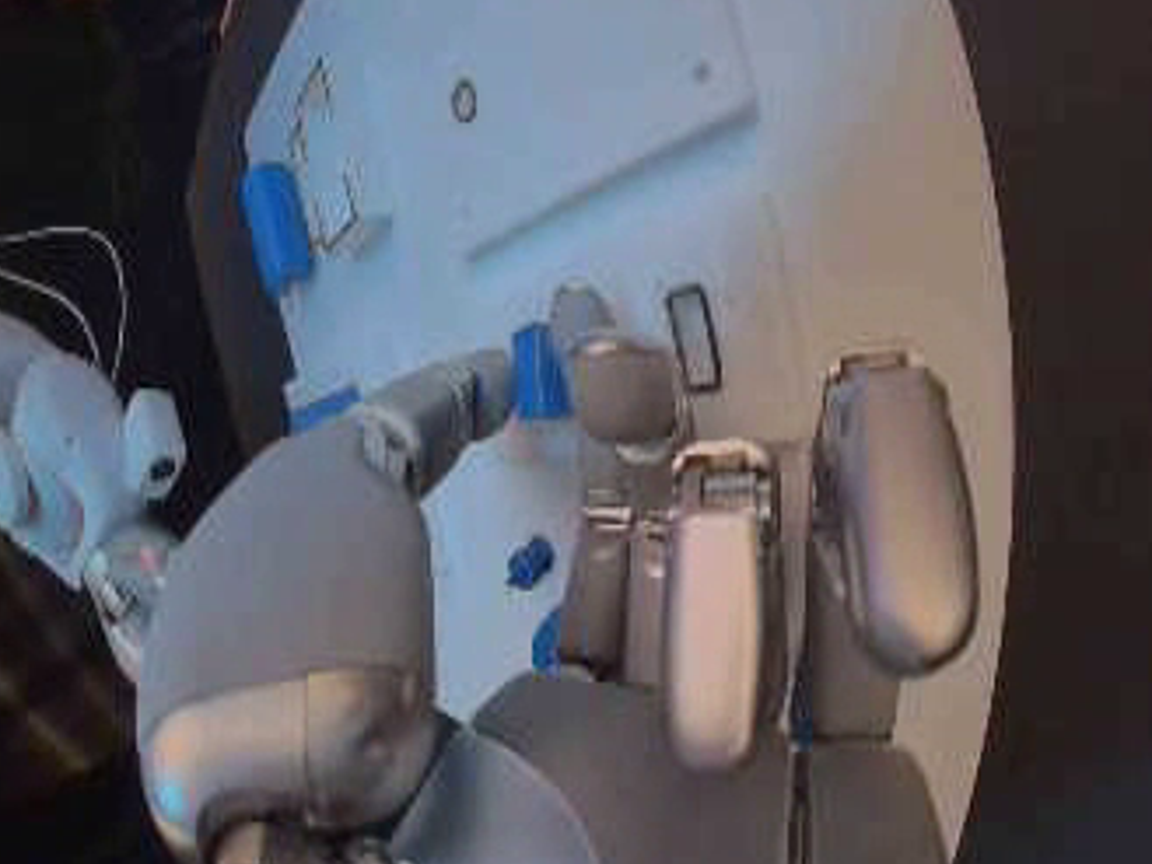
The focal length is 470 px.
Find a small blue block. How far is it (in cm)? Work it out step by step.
Location: (271, 208)
Edge pixels: (260, 162), (290, 281)
Size in pixels = sqrt((290 - 260)^2 + (281 - 162)^2) = 123 px
Physical size: about 6.4 cm
Depth = focal length * physical size / size in pixels = 470 * 6.4 / 123 = 24.5 cm
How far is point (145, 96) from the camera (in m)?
0.854
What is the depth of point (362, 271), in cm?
23.3
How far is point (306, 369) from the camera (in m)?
0.314
